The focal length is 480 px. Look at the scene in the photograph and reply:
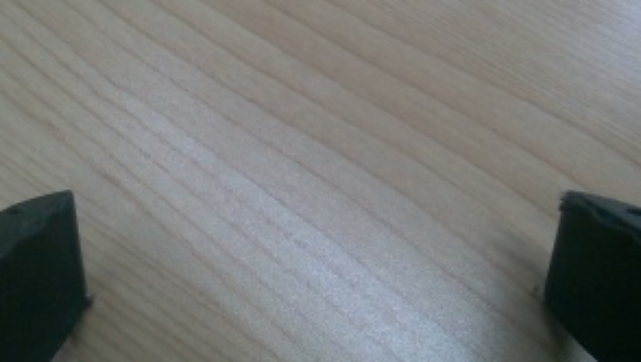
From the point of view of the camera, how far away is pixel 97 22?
12.3 cm

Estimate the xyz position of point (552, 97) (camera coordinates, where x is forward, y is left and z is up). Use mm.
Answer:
(124, -57, 21)

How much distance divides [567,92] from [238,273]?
0.305ft

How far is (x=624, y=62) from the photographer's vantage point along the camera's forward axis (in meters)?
0.131

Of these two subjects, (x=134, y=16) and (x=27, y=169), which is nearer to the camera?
(x=27, y=169)

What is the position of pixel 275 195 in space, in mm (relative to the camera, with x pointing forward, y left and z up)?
(105, 10, -3)

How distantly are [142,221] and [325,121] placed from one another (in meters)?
0.048

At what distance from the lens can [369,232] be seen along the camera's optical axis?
103mm

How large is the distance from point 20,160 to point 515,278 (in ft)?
0.368

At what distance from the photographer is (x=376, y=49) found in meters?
0.126

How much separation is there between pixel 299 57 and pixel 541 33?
0.066m

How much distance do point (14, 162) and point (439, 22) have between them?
0.114 meters

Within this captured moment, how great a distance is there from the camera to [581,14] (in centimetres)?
13.8

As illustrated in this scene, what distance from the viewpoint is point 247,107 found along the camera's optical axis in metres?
0.115

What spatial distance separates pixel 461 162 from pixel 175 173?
0.066 m

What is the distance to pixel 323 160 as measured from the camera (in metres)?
0.110

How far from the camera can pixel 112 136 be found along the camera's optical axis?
0.354ft

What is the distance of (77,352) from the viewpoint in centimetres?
8.6

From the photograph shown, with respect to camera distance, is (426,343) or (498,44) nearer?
(426,343)

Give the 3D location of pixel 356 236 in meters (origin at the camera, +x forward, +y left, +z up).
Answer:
(0.103, -0.007, -0.012)

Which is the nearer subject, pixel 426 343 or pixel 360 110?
pixel 426 343
